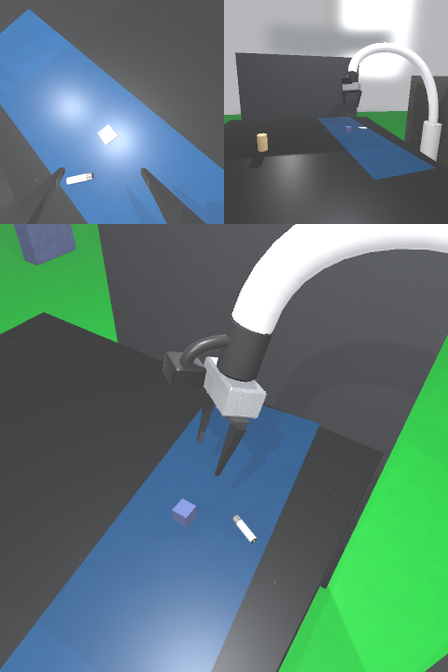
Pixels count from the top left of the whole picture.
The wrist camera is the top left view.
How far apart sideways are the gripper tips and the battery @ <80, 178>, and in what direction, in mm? left by 37 mm
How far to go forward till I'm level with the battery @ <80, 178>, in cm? 8.9 cm
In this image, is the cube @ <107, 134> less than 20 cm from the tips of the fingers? yes
